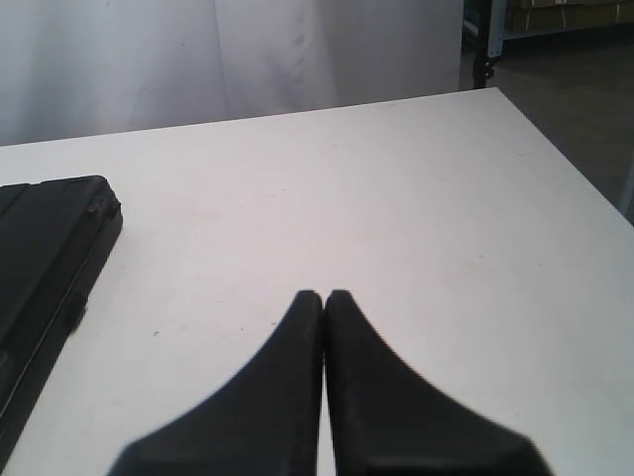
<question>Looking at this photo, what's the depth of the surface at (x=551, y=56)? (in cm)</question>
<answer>The surface at (x=551, y=56) appears at a camera distance of 266.7 cm.</answer>
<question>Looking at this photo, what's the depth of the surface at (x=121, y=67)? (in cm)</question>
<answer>The surface at (x=121, y=67) appears at a camera distance of 78.1 cm.</answer>
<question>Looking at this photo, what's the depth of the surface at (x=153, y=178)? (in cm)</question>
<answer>The surface at (x=153, y=178) appears at a camera distance of 55.7 cm.</answer>
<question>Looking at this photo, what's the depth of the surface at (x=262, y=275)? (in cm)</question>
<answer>The surface at (x=262, y=275) appears at a camera distance of 40.3 cm.</answer>
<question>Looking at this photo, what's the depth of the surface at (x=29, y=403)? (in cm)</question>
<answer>The surface at (x=29, y=403) appears at a camera distance of 31.0 cm.</answer>
